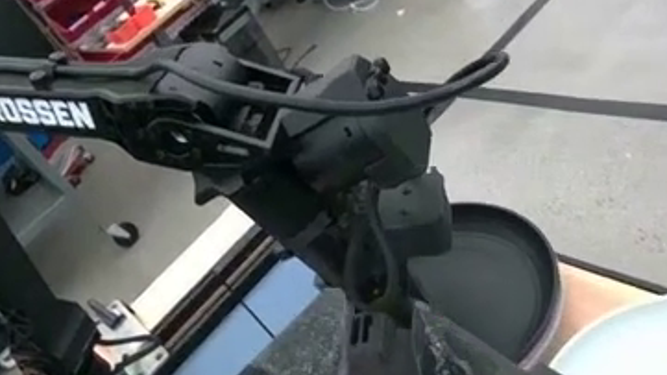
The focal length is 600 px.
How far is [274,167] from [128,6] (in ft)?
9.849

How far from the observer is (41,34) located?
13.165 feet

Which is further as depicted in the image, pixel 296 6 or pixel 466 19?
pixel 296 6

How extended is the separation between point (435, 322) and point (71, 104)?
1.086 ft

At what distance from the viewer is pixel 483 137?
217.3 cm

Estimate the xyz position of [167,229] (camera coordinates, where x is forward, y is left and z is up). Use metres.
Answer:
(2.668, 0.750, -0.192)

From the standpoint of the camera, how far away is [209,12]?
10.504 ft

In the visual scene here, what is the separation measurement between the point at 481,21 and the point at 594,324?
2554mm

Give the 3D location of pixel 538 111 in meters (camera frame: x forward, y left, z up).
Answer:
(2.128, -0.714, 0.264)

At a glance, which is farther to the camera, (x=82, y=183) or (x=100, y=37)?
(x=82, y=183)

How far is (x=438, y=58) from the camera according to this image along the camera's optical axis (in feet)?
8.899

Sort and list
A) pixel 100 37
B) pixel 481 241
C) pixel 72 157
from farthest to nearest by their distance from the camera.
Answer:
pixel 72 157, pixel 100 37, pixel 481 241

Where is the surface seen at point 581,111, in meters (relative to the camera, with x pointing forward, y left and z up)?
(2.020, -0.819, 0.250)

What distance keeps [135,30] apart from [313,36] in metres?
1.164

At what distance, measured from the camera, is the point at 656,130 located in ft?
5.894

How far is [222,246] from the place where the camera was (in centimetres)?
80.8

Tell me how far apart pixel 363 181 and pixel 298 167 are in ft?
0.132

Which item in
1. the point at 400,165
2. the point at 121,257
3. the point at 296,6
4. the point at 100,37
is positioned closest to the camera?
the point at 400,165

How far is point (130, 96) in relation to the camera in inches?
13.69

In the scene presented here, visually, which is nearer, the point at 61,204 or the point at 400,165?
the point at 400,165

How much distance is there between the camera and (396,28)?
3.150 meters

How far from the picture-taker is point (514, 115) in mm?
2180

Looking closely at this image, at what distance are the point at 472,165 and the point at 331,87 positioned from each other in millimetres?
1817
